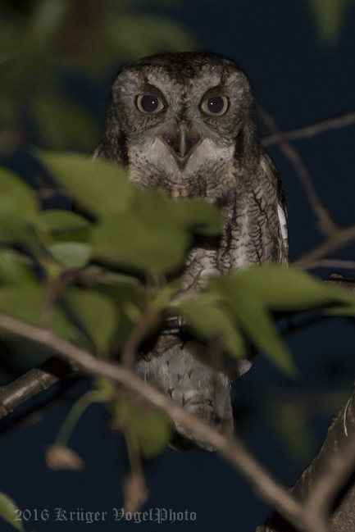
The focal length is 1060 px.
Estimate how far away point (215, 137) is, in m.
0.551
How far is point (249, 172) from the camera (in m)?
0.573
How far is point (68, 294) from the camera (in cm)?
29.3
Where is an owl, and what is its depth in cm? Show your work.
Pixel: (207, 164)
Opposite edges: (187, 52), (210, 449)
Size in the image = √((210 - 187)² + (449 - 52)²) = 398 px
Real size ≈ 21.0 cm
Depth = focal length × real size / size in the image = 1060 × 21.0 / 398 = 55.9 cm
